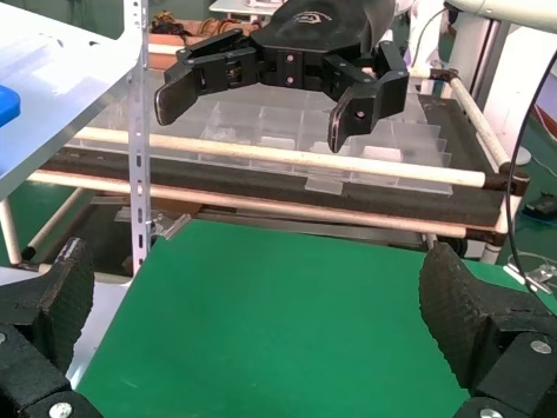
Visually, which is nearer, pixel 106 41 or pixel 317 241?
pixel 106 41

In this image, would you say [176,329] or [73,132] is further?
[176,329]

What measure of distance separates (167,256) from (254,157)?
260 mm

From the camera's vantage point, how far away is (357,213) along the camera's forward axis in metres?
0.876

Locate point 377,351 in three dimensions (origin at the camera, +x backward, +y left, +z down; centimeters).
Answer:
(-59.2, -11.2, 16.4)

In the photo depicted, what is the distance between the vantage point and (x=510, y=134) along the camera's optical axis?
4.927ft

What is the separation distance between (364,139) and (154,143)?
1.293 ft

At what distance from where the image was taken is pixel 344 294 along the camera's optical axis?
26.11 inches

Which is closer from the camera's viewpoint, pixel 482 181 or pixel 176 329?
pixel 176 329

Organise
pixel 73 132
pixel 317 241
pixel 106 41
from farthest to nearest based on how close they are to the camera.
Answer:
pixel 317 241
pixel 106 41
pixel 73 132

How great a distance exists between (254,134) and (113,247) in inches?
18.99

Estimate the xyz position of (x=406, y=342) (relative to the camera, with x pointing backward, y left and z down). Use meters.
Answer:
(-0.610, -0.149, 0.157)

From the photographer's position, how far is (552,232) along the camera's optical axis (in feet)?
6.886

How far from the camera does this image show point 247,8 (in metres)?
2.610

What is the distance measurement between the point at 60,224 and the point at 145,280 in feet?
2.345

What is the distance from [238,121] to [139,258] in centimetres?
39.6

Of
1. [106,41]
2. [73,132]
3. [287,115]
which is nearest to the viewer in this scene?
[73,132]

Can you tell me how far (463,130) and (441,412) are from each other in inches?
27.79

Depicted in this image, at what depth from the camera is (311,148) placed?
92.4cm

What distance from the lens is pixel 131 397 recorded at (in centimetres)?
49.3

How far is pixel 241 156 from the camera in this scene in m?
0.864

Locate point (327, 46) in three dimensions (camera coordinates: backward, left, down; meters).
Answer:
(-0.311, -0.028, -0.096)

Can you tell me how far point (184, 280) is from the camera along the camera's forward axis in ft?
2.117
